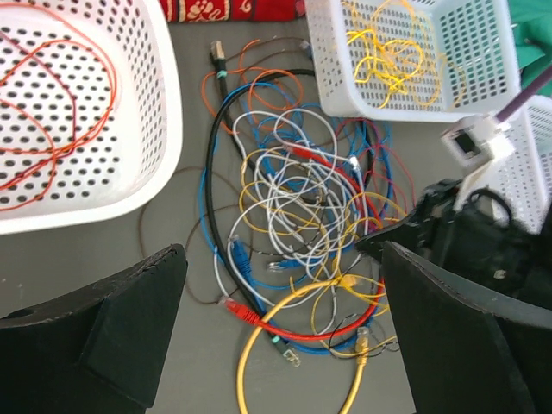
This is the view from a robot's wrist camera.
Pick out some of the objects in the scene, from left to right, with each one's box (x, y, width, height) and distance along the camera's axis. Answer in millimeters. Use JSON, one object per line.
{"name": "white plastic basket", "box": [0, 0, 182, 234], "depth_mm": 333}
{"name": "blue ethernet cable", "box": [231, 239, 141, 117], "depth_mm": 364}
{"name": "white plastic basket", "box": [305, 0, 215, 122], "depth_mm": 555}
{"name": "white plastic basket", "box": [489, 97, 63, 136], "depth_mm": 537}

